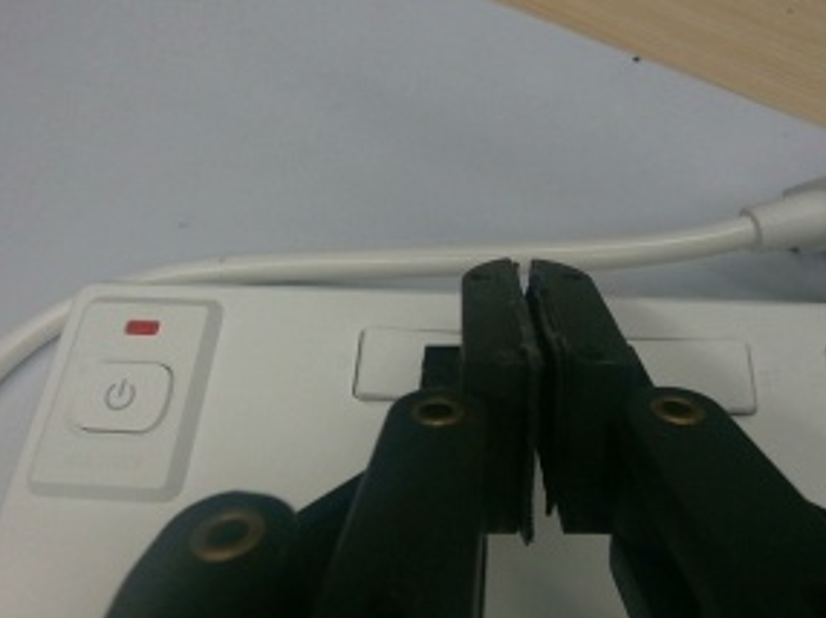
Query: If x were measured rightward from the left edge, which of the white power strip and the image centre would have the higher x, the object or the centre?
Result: The centre
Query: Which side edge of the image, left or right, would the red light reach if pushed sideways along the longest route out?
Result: Right
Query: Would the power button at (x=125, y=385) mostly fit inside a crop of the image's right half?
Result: No
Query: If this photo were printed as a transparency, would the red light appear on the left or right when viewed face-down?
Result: Right
